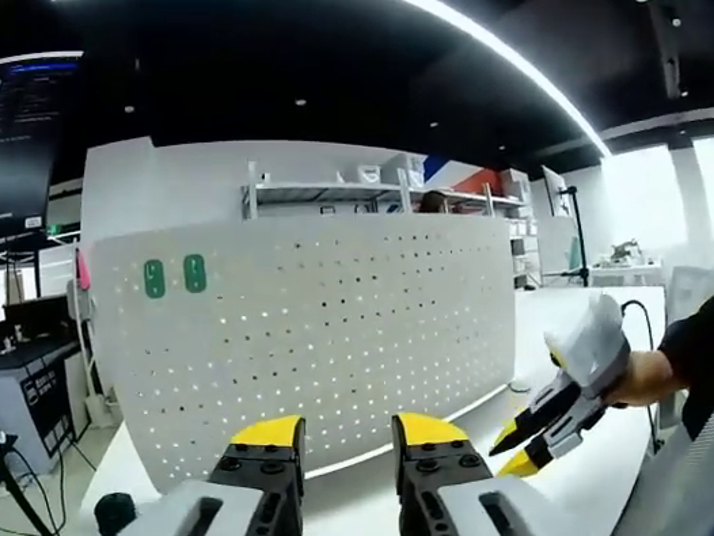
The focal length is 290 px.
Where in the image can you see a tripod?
(10, 483)

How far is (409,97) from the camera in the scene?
2624 millimetres

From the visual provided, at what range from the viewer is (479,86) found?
2496mm

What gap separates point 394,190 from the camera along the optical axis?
2.904 m

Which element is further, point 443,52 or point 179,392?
point 443,52

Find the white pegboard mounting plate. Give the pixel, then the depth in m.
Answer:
(315, 341), 0.354 m

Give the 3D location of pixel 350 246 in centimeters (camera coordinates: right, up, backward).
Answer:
(-0.8, 2.9, -38.2)

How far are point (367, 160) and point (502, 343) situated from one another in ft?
10.718

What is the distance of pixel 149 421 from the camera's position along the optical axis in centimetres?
24.9

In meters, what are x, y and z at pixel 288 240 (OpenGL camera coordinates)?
(-0.084, 0.034, -0.345)

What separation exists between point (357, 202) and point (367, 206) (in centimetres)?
12.9

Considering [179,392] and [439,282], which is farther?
[439,282]

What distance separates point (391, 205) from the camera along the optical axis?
3388 mm

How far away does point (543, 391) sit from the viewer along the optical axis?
0.798 feet

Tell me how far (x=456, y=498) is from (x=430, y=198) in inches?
91.35

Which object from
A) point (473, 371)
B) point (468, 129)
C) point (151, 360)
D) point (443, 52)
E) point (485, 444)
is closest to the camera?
point (151, 360)

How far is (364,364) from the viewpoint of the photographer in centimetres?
38.3

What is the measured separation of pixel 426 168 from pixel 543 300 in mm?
3050

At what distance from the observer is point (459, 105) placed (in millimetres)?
2831
